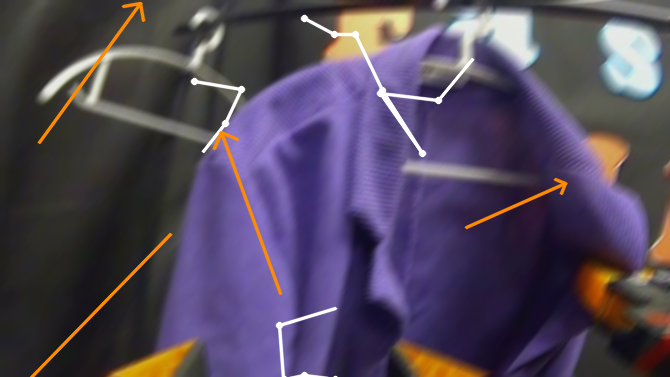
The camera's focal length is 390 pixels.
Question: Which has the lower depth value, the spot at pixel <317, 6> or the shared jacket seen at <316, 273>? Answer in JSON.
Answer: {"estimate": "shared jacket seen at <316, 273>"}

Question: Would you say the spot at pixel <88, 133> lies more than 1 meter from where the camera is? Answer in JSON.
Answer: {"estimate": false}

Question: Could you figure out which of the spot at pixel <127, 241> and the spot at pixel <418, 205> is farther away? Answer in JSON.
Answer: {"estimate": "spot at pixel <127, 241>"}

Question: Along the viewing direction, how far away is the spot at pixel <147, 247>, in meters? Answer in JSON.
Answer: {"estimate_m": 0.820}

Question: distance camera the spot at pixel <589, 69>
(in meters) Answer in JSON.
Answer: {"estimate_m": 0.738}

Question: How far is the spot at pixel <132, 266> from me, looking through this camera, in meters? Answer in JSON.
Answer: {"estimate_m": 0.762}

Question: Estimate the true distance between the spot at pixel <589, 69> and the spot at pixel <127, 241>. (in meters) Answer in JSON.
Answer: {"estimate_m": 1.185}

